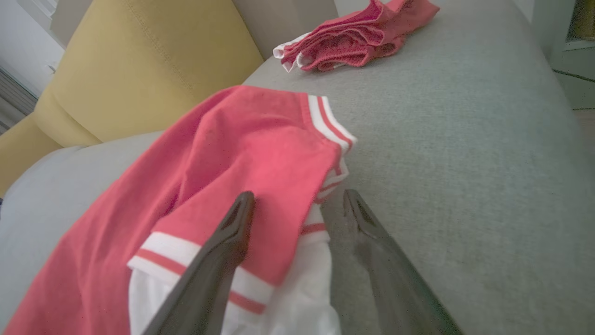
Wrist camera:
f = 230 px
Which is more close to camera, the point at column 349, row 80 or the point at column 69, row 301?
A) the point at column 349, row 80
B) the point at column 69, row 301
B

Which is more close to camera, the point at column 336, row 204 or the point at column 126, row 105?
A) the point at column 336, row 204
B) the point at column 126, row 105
A

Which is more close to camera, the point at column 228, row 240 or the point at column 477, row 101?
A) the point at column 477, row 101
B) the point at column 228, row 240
B

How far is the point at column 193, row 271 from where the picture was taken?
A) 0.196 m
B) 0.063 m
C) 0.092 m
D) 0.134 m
B

